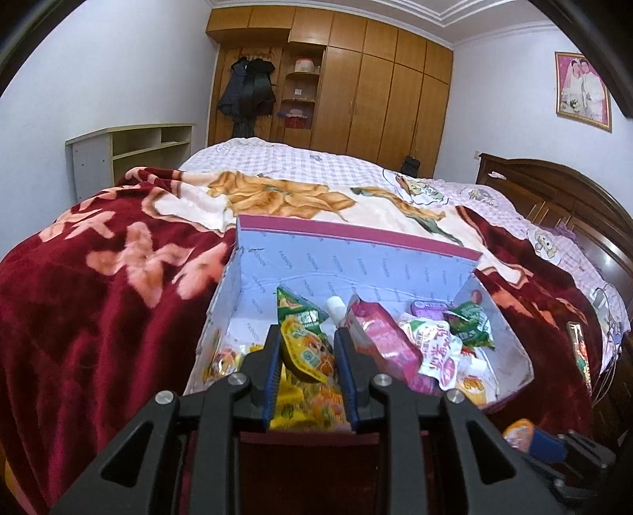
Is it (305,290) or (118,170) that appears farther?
(118,170)

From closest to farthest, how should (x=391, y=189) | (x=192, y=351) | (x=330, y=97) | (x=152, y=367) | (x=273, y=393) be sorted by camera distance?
1. (x=273, y=393)
2. (x=152, y=367)
3. (x=192, y=351)
4. (x=391, y=189)
5. (x=330, y=97)

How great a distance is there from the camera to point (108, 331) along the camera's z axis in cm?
15.4

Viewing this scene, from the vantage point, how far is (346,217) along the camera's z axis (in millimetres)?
516

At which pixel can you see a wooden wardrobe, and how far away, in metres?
(376,99), 2.195 metres

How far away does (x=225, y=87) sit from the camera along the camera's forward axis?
8.155ft

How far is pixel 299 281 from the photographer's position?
256mm

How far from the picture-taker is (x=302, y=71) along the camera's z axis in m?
2.203

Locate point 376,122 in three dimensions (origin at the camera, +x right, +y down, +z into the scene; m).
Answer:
(0.822, -1.718, 2.352)

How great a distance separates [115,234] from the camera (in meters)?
0.254

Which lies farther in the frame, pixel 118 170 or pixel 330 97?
pixel 330 97

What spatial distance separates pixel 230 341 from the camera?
197mm

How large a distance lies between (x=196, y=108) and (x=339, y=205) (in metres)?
2.851

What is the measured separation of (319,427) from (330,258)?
0.532 feet

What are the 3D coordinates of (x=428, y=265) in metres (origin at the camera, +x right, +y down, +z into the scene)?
(0.135, -0.006, 0.243)

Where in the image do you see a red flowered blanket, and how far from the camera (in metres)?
(99, 277), 0.204 metres

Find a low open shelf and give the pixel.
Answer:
[131,150]

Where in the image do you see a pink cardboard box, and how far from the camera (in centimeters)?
(356,237), 22.4 centimeters

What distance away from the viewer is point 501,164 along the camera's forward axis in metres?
1.421

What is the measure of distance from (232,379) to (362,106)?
2.972 m

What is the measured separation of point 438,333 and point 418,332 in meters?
0.019

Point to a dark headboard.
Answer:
(554,190)

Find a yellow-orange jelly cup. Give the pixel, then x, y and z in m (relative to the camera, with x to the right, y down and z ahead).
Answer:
[307,351], at (0.001, 0.036, 0.106)
